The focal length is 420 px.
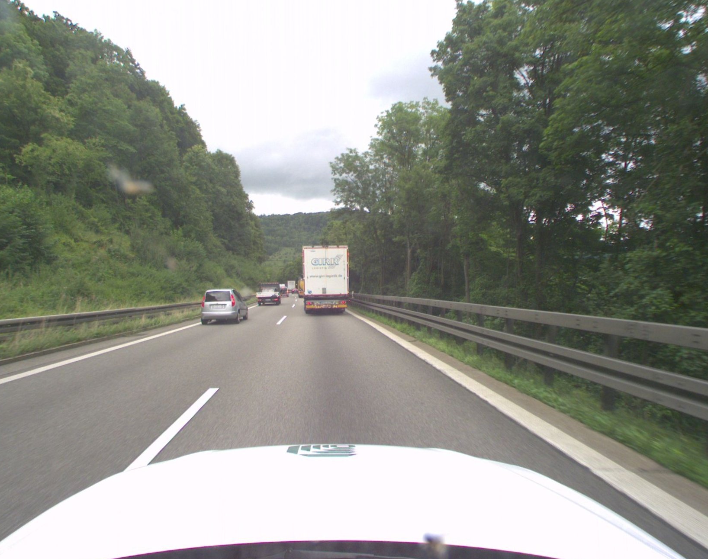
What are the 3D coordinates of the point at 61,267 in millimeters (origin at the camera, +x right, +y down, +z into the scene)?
(-20138, -846, 27015)

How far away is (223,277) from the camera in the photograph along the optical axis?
176 feet

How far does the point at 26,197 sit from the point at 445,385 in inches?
1145

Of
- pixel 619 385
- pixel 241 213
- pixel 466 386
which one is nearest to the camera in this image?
pixel 619 385

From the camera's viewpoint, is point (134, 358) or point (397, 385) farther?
point (134, 358)

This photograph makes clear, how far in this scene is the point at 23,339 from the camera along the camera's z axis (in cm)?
913

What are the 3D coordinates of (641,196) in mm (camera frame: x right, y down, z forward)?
(6573, -1895, 10443)

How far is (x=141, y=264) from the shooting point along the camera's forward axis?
34.7m

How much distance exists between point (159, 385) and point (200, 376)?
2.68 feet

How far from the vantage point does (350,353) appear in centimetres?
955

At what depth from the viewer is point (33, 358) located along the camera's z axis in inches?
354

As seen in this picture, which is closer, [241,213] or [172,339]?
[172,339]

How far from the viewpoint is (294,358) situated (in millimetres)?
8832

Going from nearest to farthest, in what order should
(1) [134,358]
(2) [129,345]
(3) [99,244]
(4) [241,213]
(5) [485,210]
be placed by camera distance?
(1) [134,358]
(2) [129,345]
(5) [485,210]
(3) [99,244]
(4) [241,213]

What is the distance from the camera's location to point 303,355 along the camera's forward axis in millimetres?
9022

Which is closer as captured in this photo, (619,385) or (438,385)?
(619,385)

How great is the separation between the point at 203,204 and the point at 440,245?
1478 inches

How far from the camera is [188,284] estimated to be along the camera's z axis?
1342 inches

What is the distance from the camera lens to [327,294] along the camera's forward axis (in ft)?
74.7

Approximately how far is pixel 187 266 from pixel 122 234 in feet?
37.6

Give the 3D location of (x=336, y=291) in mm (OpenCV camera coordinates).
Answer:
(-1081, 655, 22825)

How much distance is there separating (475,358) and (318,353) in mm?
3361

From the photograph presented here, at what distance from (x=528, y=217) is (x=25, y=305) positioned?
2151 centimetres
